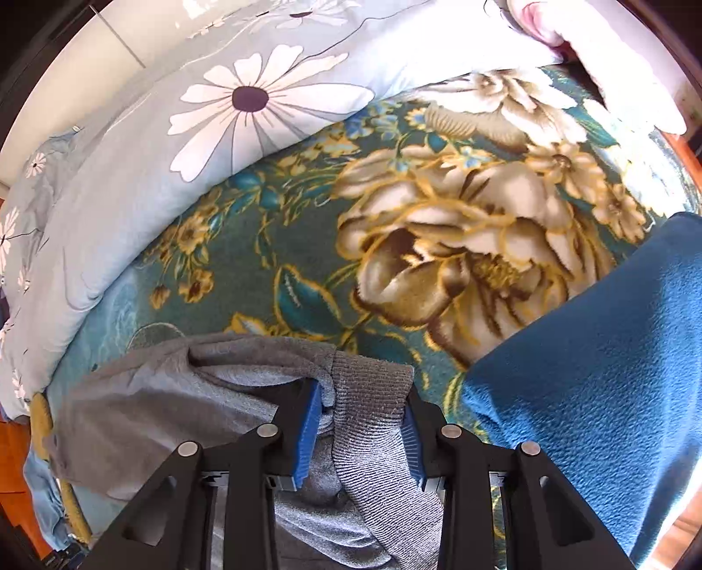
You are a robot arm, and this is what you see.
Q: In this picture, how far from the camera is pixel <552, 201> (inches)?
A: 6.5 inches.
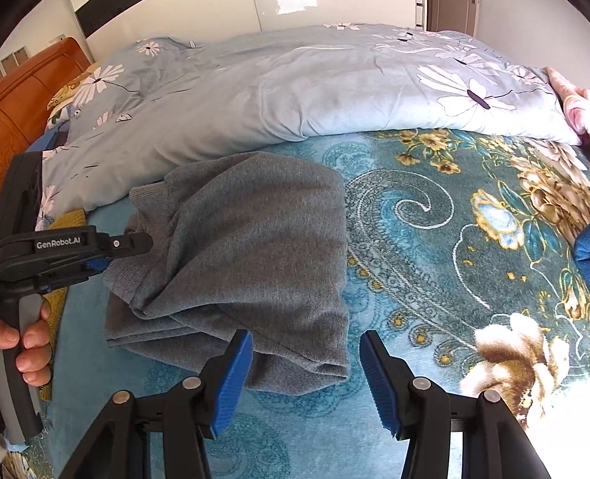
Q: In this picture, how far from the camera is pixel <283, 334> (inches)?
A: 6.5 inches.
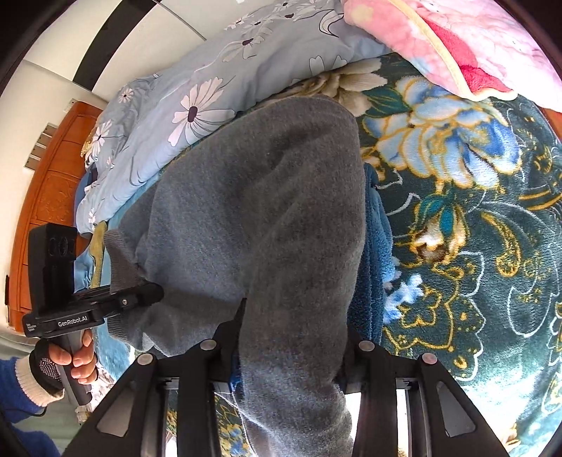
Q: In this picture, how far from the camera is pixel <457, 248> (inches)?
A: 5.9 inches.
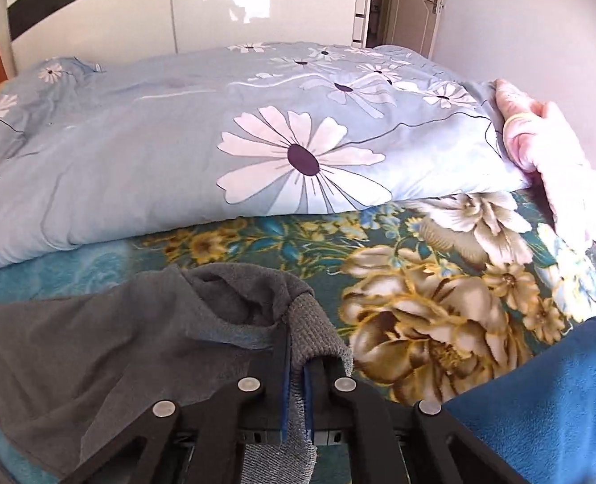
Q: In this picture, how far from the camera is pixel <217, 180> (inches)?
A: 10.8 inches.
